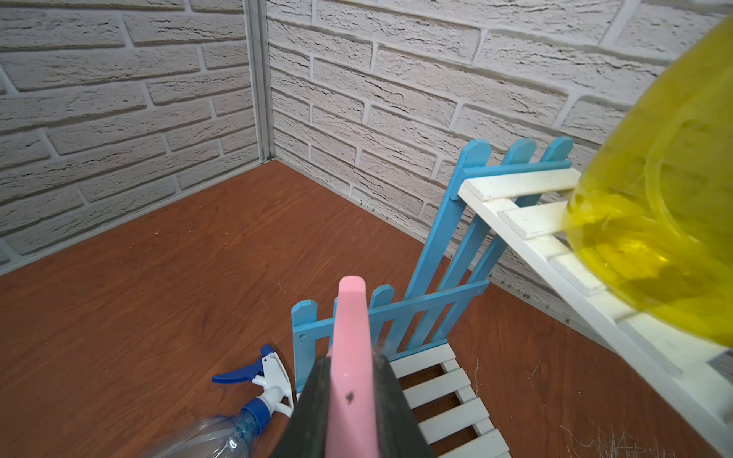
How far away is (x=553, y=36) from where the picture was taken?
12.89 inches

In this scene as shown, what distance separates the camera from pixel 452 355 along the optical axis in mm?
355

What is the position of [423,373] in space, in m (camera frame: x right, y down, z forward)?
(0.094, 0.188, 0.349)

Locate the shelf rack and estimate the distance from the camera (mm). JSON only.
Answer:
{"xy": [432, 296], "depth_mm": 260}

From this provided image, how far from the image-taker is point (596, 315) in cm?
10.4

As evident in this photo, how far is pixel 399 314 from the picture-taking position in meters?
0.256

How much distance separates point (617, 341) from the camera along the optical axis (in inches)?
3.88

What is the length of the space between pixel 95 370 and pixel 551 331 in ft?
2.133

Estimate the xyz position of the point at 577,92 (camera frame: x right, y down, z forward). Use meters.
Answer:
(0.295, -0.162, 0.338)

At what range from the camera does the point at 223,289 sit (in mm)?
410

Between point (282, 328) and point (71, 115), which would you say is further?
point (71, 115)

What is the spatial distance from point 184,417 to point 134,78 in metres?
0.519

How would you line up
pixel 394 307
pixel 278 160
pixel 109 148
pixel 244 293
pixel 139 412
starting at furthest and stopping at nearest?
pixel 278 160 → pixel 109 148 → pixel 244 293 → pixel 139 412 → pixel 394 307

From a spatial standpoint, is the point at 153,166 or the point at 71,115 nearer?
the point at 71,115

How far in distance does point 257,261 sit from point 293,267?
6.5 cm

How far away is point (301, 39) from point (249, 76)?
0.171m

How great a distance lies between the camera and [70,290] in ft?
1.241

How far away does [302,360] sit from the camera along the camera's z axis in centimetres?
26.7
